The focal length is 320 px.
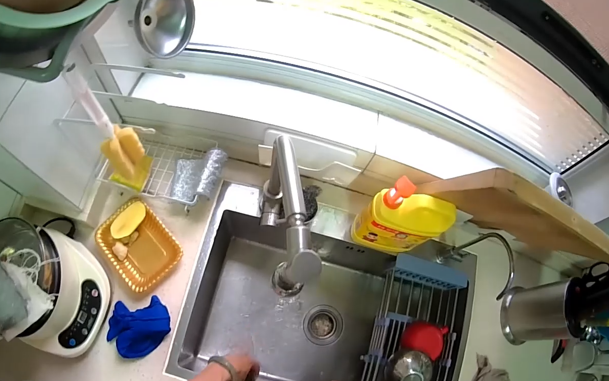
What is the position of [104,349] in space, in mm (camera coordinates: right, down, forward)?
(-412, 318, 492)

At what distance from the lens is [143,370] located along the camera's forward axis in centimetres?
49.4

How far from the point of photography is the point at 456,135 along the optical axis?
0.67 metres

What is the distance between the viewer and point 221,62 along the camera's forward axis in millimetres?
641

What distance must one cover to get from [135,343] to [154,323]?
64 millimetres

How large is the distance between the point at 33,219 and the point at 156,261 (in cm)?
36.2

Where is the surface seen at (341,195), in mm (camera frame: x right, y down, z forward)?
(84, 11, 718)

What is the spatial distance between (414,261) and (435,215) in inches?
11.02

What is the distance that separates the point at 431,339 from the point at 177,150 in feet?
2.43

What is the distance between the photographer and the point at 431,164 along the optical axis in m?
0.64

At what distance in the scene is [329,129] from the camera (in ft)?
2.08

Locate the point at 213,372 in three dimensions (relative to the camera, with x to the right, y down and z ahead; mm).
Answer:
(-143, 296, 436)

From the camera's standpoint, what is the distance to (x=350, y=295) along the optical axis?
854 mm

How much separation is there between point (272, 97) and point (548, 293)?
36.11 inches

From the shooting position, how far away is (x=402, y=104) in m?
0.67

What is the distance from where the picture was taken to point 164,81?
0.62 metres

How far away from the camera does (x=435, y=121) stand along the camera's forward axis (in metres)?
0.67

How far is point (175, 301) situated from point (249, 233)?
313 mm
